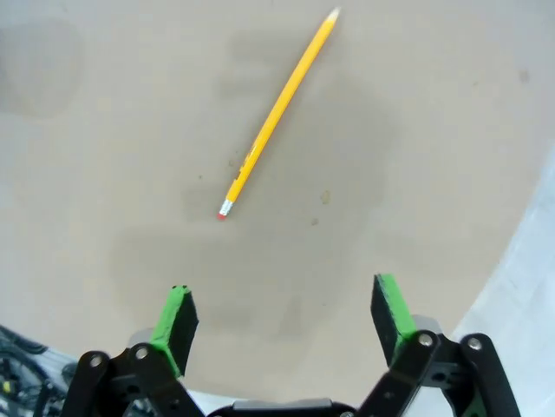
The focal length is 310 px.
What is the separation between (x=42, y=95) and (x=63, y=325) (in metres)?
0.25

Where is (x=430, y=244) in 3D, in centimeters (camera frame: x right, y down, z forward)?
(14.3, 2.8, 27.1)

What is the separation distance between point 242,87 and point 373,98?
9.5 cm

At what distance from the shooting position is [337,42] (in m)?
0.20

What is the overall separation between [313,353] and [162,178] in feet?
0.78

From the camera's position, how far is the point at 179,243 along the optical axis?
0.25m

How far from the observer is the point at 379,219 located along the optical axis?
25.5 cm

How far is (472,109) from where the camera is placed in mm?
219

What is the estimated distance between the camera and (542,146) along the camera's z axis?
9.26 inches

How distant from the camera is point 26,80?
0.600 ft

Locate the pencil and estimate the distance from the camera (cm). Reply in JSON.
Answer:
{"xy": [277, 114], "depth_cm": 21.4}

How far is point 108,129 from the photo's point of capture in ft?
0.69

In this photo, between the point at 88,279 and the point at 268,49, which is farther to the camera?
the point at 88,279

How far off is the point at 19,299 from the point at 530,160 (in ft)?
1.91

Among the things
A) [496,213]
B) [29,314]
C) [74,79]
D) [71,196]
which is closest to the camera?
[74,79]

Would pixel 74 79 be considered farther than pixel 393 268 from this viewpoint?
No

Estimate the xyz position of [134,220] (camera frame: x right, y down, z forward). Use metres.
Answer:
(-0.118, 0.005, 0.241)

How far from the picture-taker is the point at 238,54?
196 millimetres
